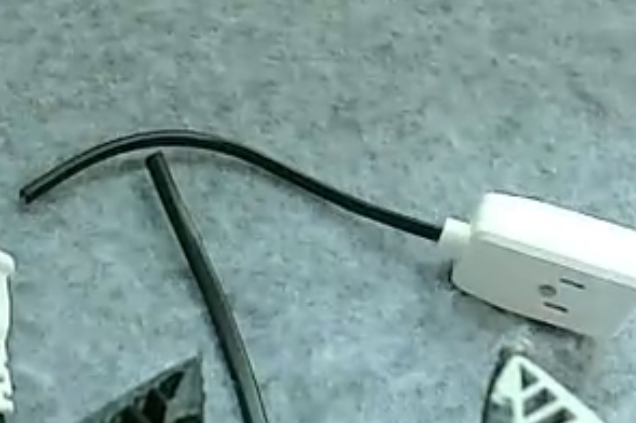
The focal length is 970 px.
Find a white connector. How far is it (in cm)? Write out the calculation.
Pixel: (544, 262)
Edges: (529, 316), (562, 208)
Apparent size = √((562 - 529)² + (316 - 208)²) = 113 px
True size ≈ 3.4 cm
Depth = focal length · true size / apparent size = 970 · 3.4 / 113 = 29.2 cm
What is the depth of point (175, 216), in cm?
26.1
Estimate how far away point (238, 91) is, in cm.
30.4
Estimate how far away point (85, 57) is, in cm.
29.2
